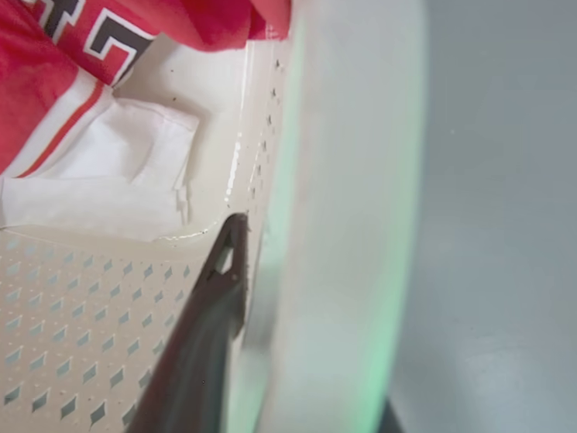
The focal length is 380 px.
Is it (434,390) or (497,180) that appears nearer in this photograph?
(497,180)

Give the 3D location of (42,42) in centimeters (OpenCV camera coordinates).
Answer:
(-9.4, -6.6, 13.4)

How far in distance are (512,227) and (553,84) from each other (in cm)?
8.1

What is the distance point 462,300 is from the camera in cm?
25.9

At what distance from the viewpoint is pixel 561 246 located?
9.30 inches

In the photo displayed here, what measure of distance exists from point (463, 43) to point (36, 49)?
190 mm

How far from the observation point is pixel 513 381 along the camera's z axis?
0.285m

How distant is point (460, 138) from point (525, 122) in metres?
0.032

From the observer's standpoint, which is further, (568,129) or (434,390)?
(434,390)

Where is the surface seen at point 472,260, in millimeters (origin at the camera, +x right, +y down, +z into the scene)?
(112, 27, 245)

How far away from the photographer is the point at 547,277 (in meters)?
0.246

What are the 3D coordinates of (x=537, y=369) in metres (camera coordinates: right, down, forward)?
(0.173, 0.106, 0.279)

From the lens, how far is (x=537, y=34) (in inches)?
7.29

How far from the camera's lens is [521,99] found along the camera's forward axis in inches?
7.86

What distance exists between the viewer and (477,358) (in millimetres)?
279

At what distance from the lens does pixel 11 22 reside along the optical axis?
129mm

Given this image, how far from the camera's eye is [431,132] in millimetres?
210

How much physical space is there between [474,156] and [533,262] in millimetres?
80
